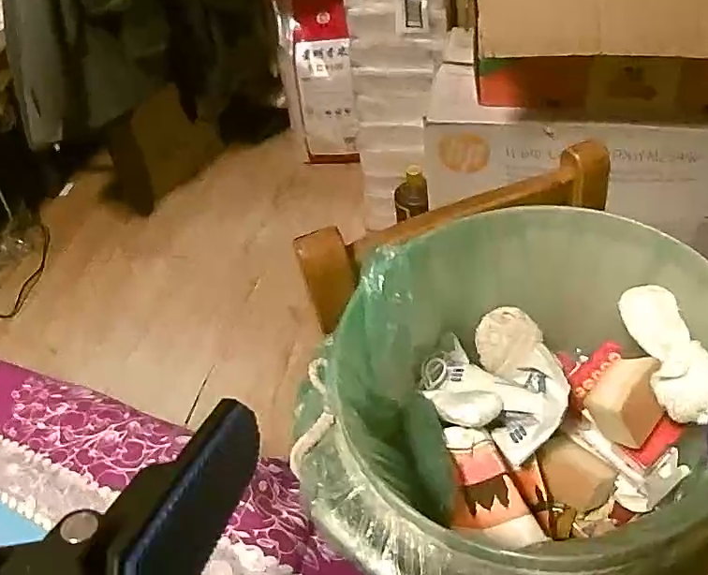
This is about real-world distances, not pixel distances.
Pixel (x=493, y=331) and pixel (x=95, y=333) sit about 0.98 m from each other.
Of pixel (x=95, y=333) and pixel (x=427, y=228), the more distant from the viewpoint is pixel (x=95, y=333).
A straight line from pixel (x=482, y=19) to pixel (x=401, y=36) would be 0.40 m long.
